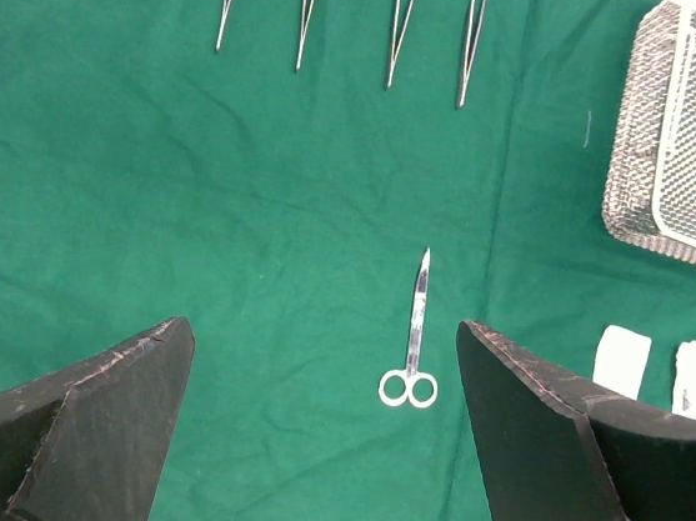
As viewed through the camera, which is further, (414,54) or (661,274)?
(661,274)

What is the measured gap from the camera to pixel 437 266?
17.03 inches

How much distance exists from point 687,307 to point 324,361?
382 mm

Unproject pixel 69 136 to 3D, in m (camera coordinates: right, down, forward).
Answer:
(-0.208, -0.092, 0.363)

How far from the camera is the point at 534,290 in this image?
17.97 inches

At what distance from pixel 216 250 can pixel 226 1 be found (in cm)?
20.1

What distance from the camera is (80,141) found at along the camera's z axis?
36.5cm

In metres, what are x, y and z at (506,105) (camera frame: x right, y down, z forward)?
(0.146, -0.143, 0.457)

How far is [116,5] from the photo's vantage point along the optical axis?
376 millimetres

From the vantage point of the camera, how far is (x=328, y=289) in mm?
407

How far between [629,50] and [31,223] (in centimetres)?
56.1

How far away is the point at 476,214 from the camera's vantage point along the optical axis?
1.458 feet

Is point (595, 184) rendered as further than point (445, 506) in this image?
Yes

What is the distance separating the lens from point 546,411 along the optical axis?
8.5 centimetres

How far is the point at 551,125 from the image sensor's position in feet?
1.54

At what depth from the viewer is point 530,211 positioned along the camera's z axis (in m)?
0.46

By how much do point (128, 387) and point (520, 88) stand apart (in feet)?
1.49

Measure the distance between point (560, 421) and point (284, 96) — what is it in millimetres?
373

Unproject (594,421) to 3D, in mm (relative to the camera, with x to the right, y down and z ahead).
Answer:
(37, 24, 72)

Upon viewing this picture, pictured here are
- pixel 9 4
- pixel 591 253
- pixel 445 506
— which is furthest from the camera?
pixel 591 253

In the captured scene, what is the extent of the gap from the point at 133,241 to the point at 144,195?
37 millimetres

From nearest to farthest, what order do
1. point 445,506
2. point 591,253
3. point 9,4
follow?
point 9,4 < point 445,506 < point 591,253

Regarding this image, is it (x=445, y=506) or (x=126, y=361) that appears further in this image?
(x=445, y=506)
